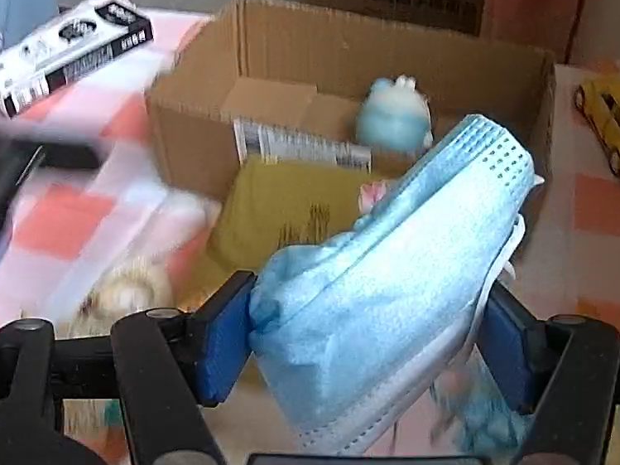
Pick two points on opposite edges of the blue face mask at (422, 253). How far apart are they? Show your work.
Real span ≈ 7.6 cm
Edges: (274, 395), (528, 153)
Span in pixels = √((528 - 274)² + (395 - 153)²) = 351 px
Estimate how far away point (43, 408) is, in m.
0.063
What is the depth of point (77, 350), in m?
0.085
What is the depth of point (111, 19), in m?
0.503
